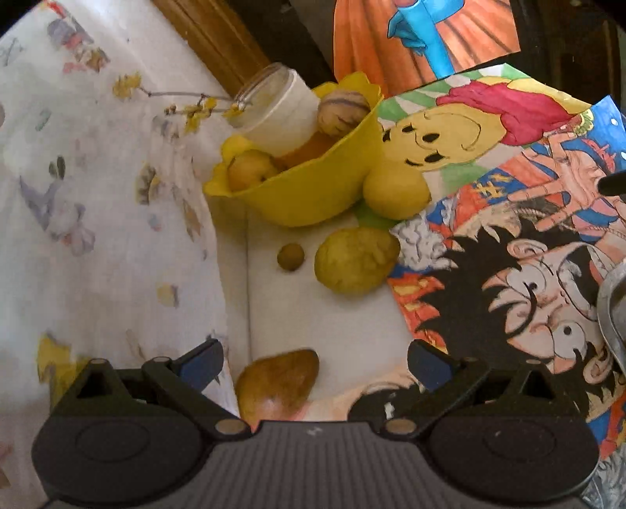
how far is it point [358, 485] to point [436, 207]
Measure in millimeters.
I get 254 millimeters.
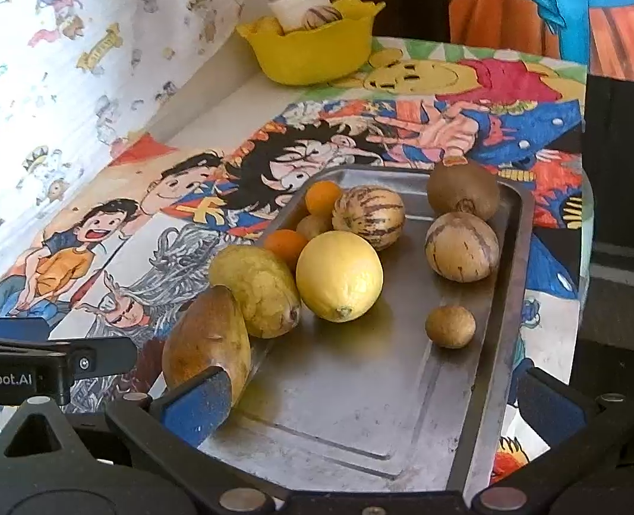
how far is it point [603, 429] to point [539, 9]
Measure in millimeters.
I get 911 millimeters.
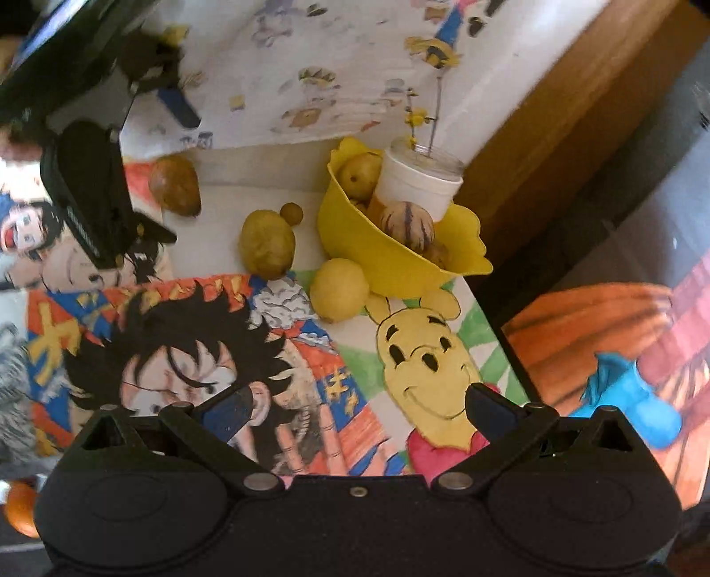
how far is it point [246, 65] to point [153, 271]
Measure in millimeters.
I get 204 millimeters.
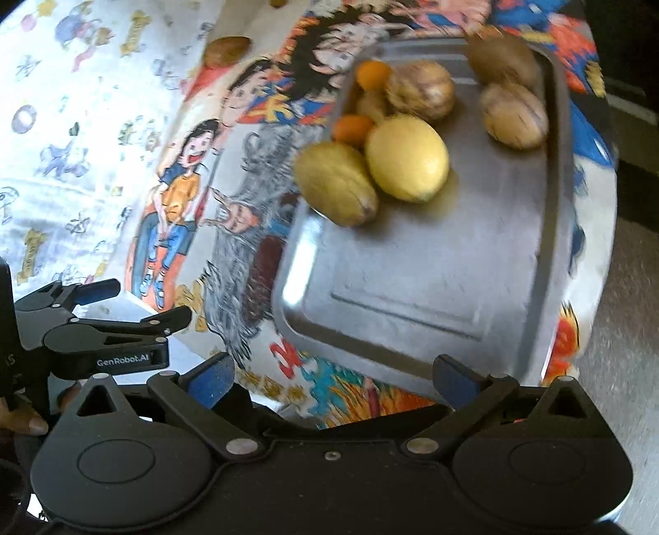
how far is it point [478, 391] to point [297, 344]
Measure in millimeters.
I get 164 millimeters.
